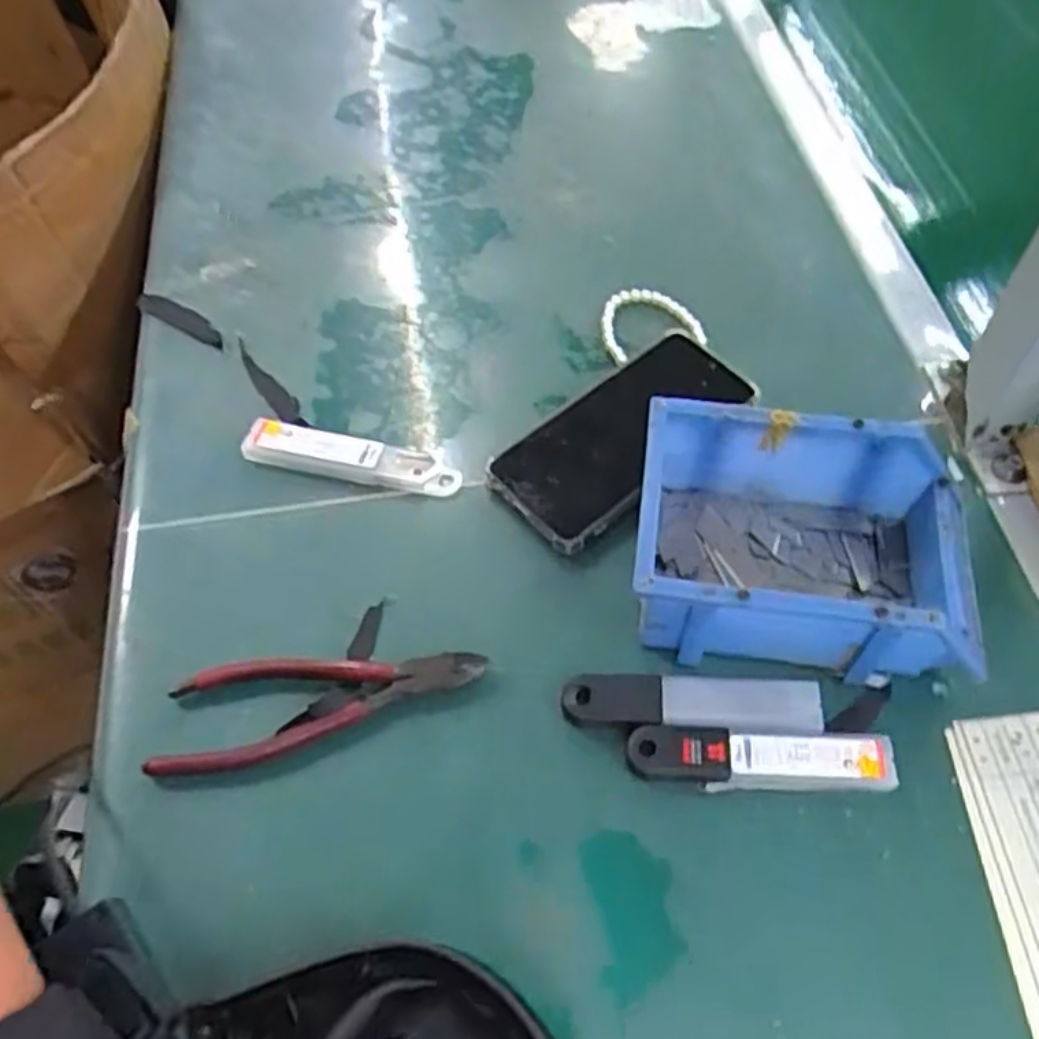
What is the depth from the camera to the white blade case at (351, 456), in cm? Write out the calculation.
Edge pixels: (245, 437), (463, 483)
Actual span parallel to the image plane ≈ 13.0 cm
Apparent span = √((463 − 245)² + (483 − 437)²) = 223 px
Focal length ≈ 880 px
Distance from the camera = focal length × actual span ÷ apparent span = 880 × 13.0 ÷ 223 = 51.3 cm
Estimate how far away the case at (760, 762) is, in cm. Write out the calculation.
Edge pixels: (625, 756), (894, 767)
Actual span parallel to the image plane ≈ 13.1 cm
Apparent span = √((894 − 625)² + (767 − 756)²) = 269 px
Distance from the camera = focal length × actual span ÷ apparent span = 880 × 13.1 ÷ 269 = 42.9 cm
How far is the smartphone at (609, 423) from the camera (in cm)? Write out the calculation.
Edge pixels: (523, 517), (715, 356)
Actual span parallel to the image plane ≈ 15.2 cm
Apparent span = √((715 − 523)² + (517 − 356)²) = 251 px
Distance from the camera = focal length × actual span ÷ apparent span = 880 × 15.2 ÷ 251 = 53.3 cm
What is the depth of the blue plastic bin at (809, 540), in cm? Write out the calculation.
Edge pixels: (633, 553), (970, 555)
Actual span parallel to the image plane ≈ 17.5 cm
Apparent span = √((970 − 633)² + (555 − 553)²) = 337 px
Distance from the camera = focal length × actual span ÷ apparent span = 880 × 17.5 ÷ 337 = 45.7 cm
